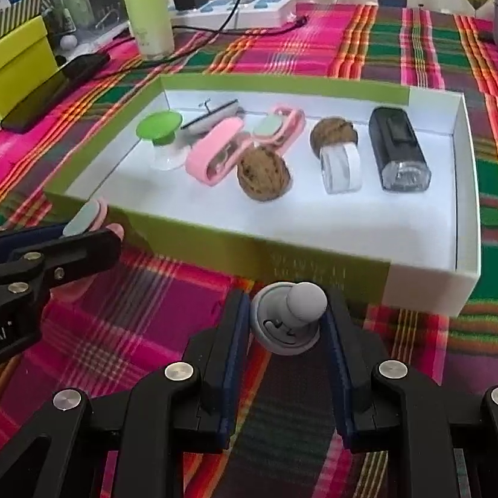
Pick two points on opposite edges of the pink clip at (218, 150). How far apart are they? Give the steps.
Real size ≈ 4.5 cm
Edges: (193, 176), (243, 126)
Apparent size = √((243 - 193)² + (176 - 126)²) = 71 px
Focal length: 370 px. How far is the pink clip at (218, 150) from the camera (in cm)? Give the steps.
Distance from the camera = focal length · real size / apparent size = 370 · 4.5 / 71 = 23.5 cm
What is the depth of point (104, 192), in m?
0.241
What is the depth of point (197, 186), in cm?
23.4
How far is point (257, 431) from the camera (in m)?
0.130
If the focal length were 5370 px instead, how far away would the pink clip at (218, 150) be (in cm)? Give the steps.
Distance from the camera = focal length · real size / apparent size = 5370 · 4.5 / 71 = 340.4 cm
